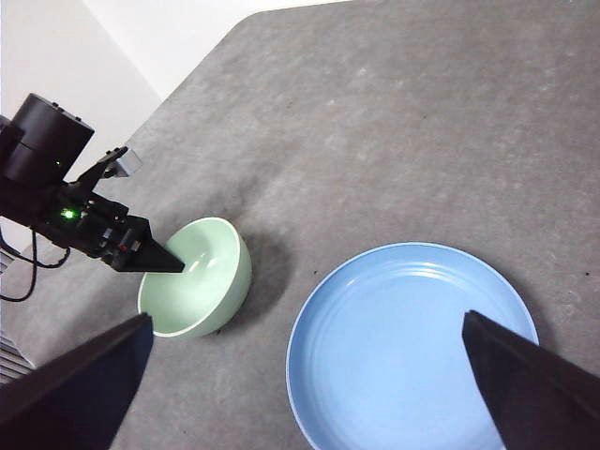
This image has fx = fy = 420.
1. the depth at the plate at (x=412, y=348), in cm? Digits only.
35.3
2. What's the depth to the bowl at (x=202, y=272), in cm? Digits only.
49.9
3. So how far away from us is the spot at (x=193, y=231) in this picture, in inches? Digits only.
19.8
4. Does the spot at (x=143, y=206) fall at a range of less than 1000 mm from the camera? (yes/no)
yes
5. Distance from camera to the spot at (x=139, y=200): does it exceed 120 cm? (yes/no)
no
